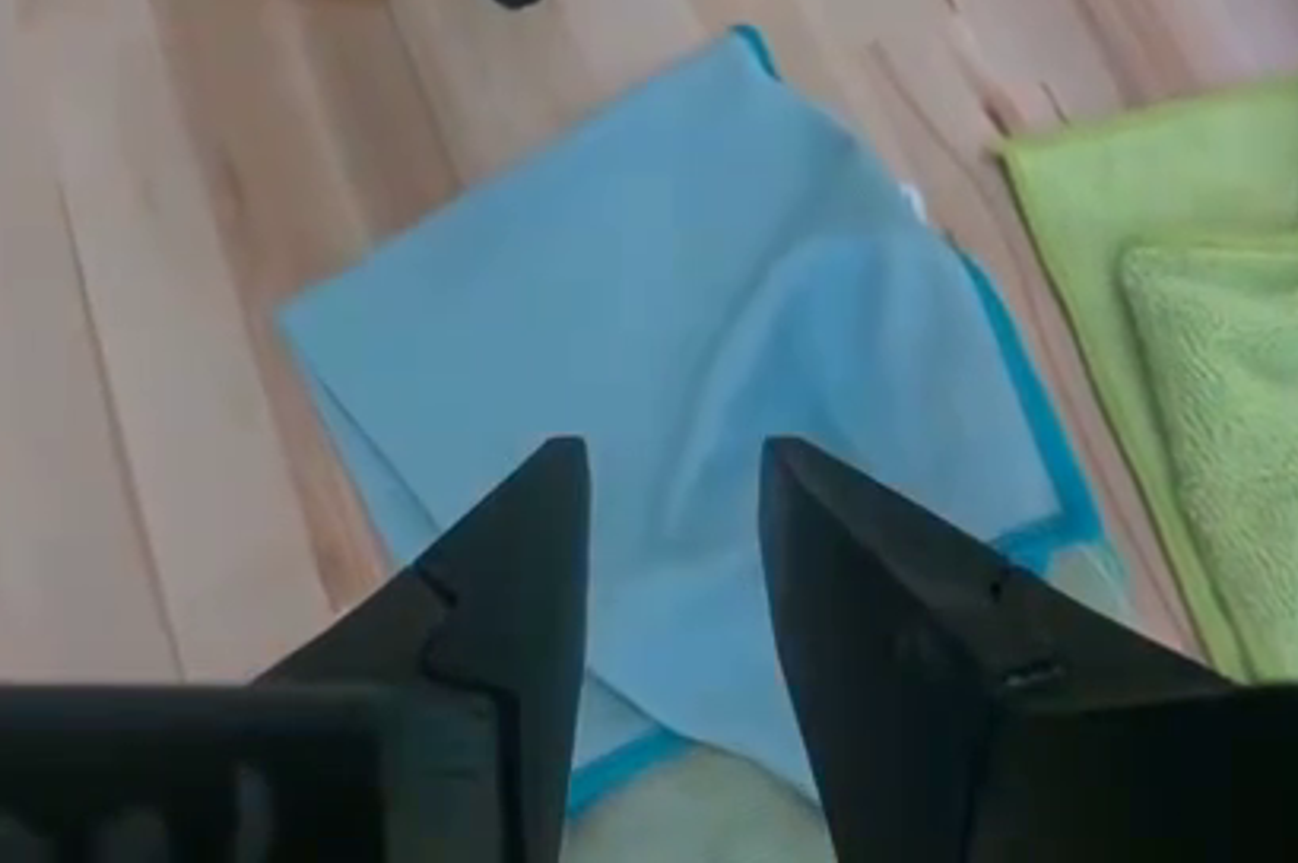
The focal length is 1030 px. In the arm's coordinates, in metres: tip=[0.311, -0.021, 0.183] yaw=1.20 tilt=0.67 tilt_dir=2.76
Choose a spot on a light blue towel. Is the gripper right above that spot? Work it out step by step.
Light blue towel: pixel (687, 293)
Going straight down, the gripper lands at: (603, 576)
Offset right in the image: about 0.027 m
Offset up in the image: about 0.086 m
Image right, in the arm's axes = (cos(yaw), sin(yaw)) = (cos(1.20), sin(1.20)) = (0.362, 0.932)
Image up, in the arm's axes = (-sin(yaw), cos(yaw)) = (-0.932, 0.362)
Move = offset right * image right + offset up * image up = 0.027 * (0.362, 0.932) + 0.086 * (-0.932, 0.362) = (-0.070, 0.056) m
New position = tip + move = (0.311, -0.021) + (-0.070, 0.056) = (0.241, 0.035) m
Distance to move = sqrt((-0.070)^2 + 0.056^2) = 0.090 m
Lined up (within 0.02 m)? 0.090 >= 0.02, so no
